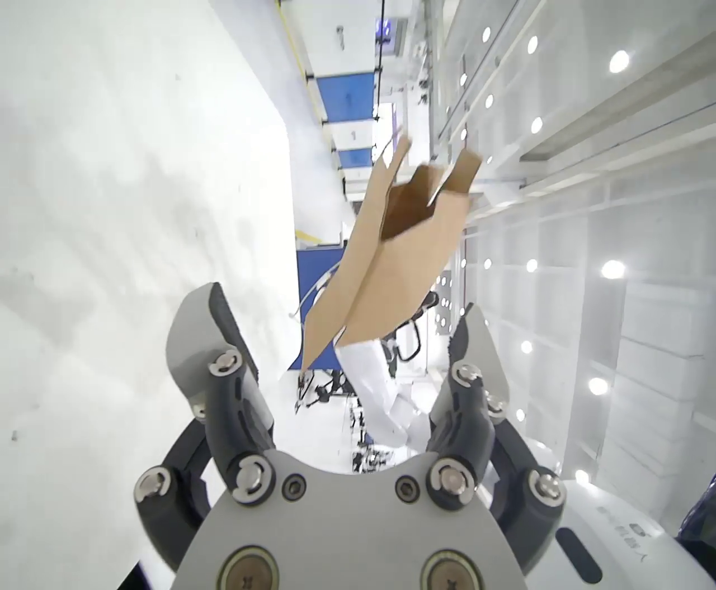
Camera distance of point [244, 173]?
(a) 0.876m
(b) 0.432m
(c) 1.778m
b

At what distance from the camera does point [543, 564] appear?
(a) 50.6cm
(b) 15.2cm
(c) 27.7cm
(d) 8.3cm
c

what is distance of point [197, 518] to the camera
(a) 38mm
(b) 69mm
b

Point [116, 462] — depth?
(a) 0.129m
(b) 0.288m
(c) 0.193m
c

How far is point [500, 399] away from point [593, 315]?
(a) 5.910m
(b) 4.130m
a

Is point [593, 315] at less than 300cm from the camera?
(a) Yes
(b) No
b

